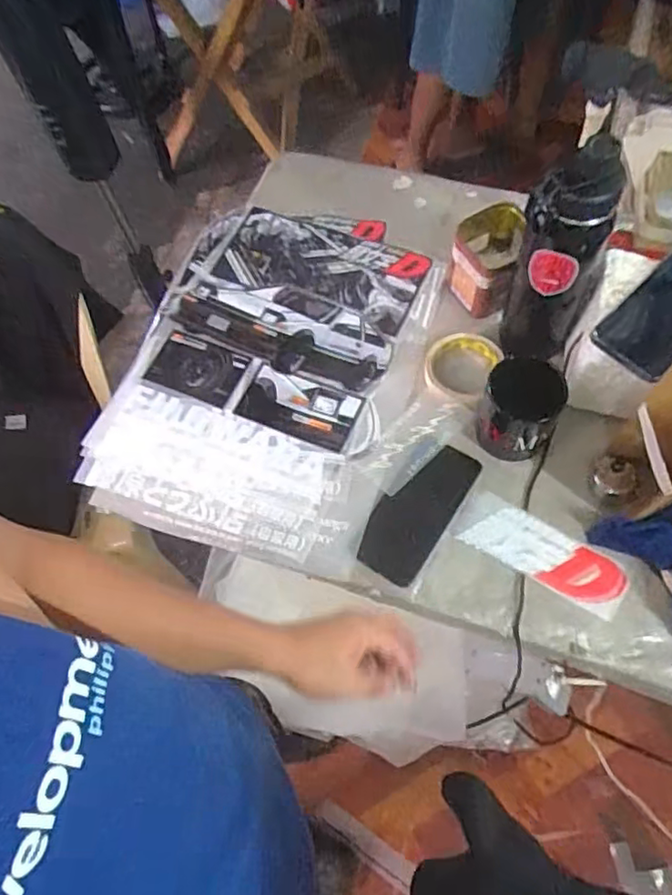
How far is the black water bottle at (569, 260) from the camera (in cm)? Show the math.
Edge pixels: (598, 133), (537, 359)
Real size ≈ 24.9 cm
Apparent size = √((598 − 537)² + (359 − 133)²) = 234 px
Focal length ≈ 620 px
Depth = focal length × real size / apparent size = 620 × 24.9 / 234 = 66.0 cm
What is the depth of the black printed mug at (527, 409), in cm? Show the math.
Edge pixels: (520, 357), (520, 461)
Real size ≈ 11.2 cm
Apparent size = 461 − 357 = 104 px
Depth = focal length × real size / apparent size = 620 × 11.2 / 104 = 66.8 cm
